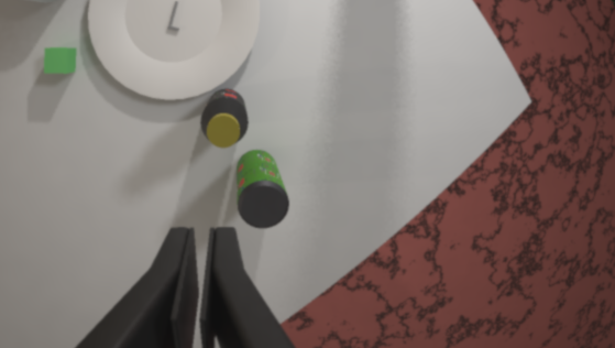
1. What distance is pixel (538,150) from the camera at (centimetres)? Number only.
155.6
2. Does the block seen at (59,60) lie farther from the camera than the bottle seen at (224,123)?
yep
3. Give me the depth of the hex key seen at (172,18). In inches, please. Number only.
17.4
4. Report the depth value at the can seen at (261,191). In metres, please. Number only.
0.395
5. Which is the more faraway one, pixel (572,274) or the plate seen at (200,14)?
pixel (572,274)
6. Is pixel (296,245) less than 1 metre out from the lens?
yep
